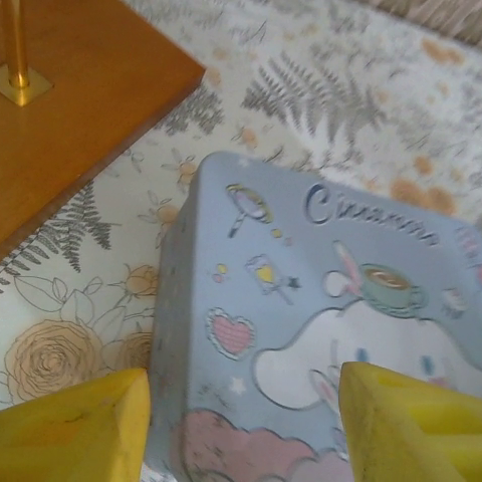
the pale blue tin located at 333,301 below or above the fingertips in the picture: above
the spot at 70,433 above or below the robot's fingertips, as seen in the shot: below
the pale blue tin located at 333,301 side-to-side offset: right: 3.7 centimeters
